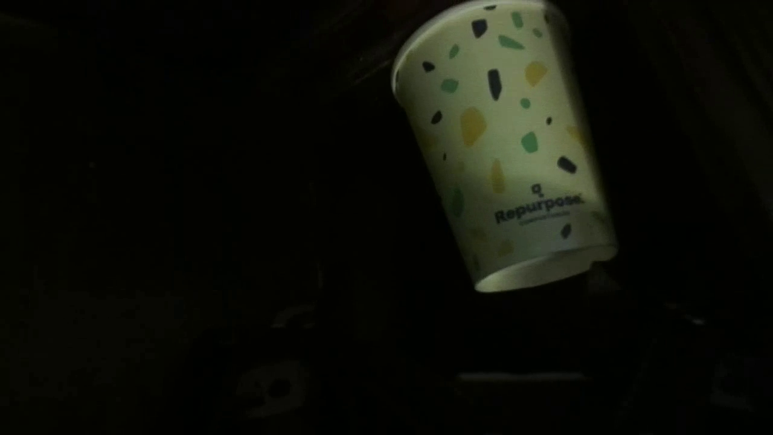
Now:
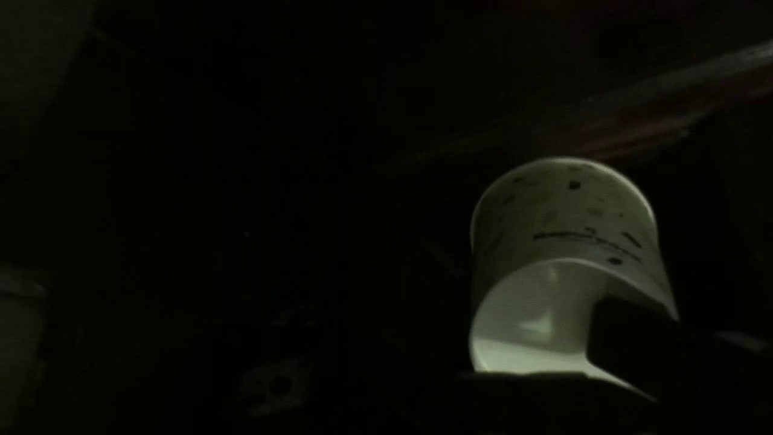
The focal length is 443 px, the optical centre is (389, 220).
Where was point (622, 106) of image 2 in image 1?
out of view
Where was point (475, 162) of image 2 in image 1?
[366, 40]
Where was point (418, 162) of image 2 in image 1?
[305, 55]
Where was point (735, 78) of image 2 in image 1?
out of view
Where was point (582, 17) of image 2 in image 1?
out of view
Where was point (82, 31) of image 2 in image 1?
out of view
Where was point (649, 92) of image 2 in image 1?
out of view
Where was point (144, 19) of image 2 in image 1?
out of view
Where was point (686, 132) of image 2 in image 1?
out of view
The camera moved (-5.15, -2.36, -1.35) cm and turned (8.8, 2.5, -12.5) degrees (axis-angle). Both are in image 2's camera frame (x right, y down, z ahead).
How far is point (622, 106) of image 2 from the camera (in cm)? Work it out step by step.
Match in image 1: out of view, so can't triangulate
Depth: about 20.3 cm
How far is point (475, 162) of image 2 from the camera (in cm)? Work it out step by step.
Match in image 1: (366, 40)
Lens distortion: small
With the camera's turn undone = (366, 40) rotated by (-8.8, -2.5, 12.5) degrees = (379, 112)
Disparity in x = 379 - 475 = -96 px
Pixels from centre = 379 - 389 = -10 px
Depth = (focal length * move right - pixels from centre * move ahead) / disparity = (443 * (-5.15) - (-10) * (-1.35)) / (-96) = (-2281.45 - 13.5) / (-96) = -2294.95 / (-96) = 23.9 cm
